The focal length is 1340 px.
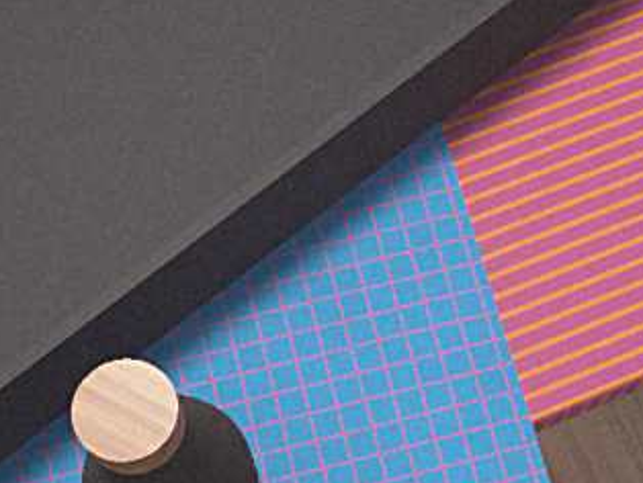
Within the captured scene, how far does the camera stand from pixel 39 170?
0.666 metres

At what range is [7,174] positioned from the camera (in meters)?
0.666

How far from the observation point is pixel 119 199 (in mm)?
660

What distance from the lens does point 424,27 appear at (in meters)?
0.691

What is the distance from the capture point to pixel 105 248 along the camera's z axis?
650 millimetres

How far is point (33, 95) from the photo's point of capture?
68.1cm

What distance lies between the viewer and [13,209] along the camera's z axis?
2.161 feet

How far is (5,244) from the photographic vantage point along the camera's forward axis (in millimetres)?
652

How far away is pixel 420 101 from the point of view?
2.073 feet
